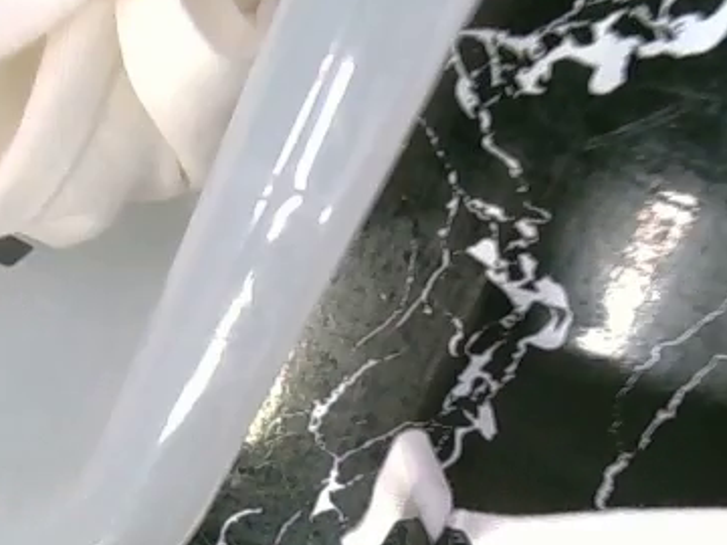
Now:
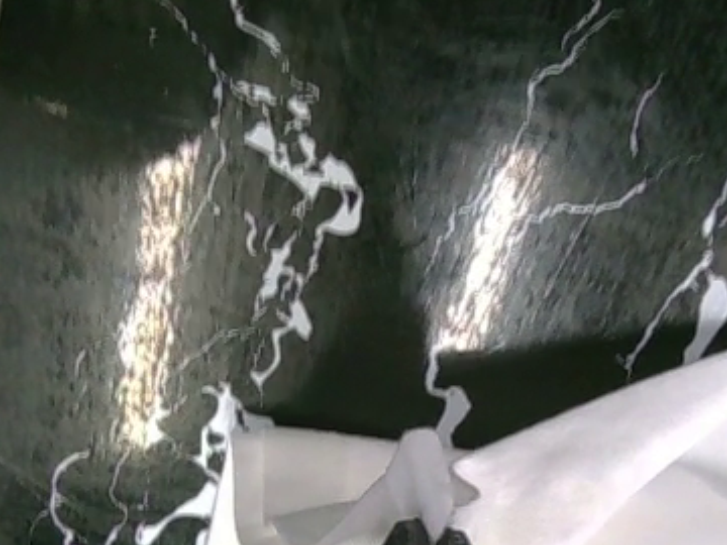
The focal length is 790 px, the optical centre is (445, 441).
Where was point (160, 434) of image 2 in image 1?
[330, 505]
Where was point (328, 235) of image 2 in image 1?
[530, 348]
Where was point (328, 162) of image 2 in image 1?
[544, 282]
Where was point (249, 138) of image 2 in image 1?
[472, 250]
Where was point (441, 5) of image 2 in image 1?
[687, 149]
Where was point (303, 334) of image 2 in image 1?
[487, 435]
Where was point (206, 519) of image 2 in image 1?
out of view
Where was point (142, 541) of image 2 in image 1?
out of view
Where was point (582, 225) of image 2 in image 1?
out of view
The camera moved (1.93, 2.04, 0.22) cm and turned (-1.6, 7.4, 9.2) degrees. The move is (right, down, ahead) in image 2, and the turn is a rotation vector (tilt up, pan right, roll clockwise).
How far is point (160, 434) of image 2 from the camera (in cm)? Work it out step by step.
In image 1: (330, 505)
Lens distortion: small
Corrected for the turn = (330, 505) rotated by (1.6, -7.4, -9.2) degrees = (234, 511)
Shift in y = 511 - 434 = 77 px
Pixels from centre = 511 - 441 = 70 px
Depth = (focal length * move down - pixels from centre * move ahead) / shift = (790 * 2.04 - 70 * 0.22) / 77 = (1611.6 - 15.4) / 77 = 1596.2 / 77 = 20.7 cm
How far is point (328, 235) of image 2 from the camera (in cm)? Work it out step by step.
In image 1: (530, 348)
Lens distortion: small
Corrected for the turn = (530, 348) rotated by (1.6, -7.4, -9.2) degrees = (410, 322)
Shift in y = 322 - 235 = 87 px
Pixels from centre = 322 - 441 = -119 px
Depth = (focal length * move down - pixels from centre * move ahead) / shift = (790 * 2.04 - (-119) * 0.22) / 87 = (1611.6 - (-26.18)) / 87 = 1637.78 / 87 = 18.8 cm
